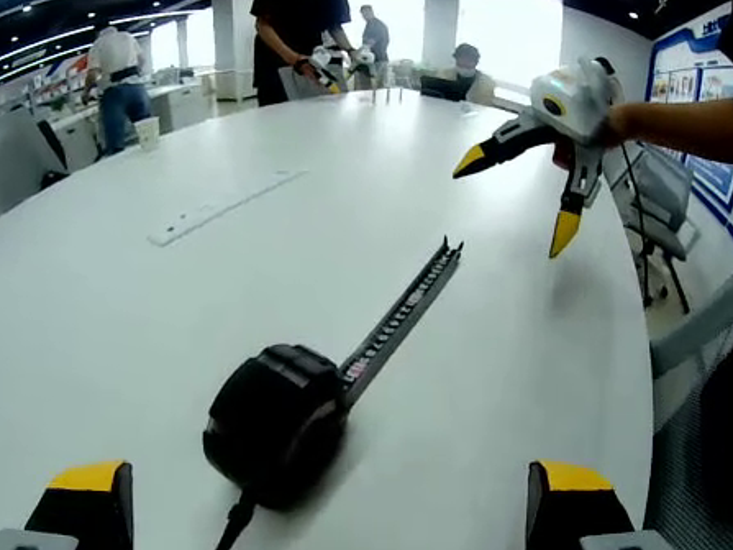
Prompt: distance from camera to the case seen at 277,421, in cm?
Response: 13.7 centimetres

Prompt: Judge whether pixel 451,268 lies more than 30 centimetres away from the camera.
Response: Yes

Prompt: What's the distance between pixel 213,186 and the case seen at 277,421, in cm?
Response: 50.9 centimetres

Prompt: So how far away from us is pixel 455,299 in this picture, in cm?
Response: 34.2 centimetres

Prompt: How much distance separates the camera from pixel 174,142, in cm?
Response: 80.2 centimetres

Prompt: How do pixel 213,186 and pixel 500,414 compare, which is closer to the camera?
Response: Pixel 500,414

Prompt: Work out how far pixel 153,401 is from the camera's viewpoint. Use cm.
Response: 22.0 centimetres

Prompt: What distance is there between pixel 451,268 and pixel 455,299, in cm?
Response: 4.7 centimetres

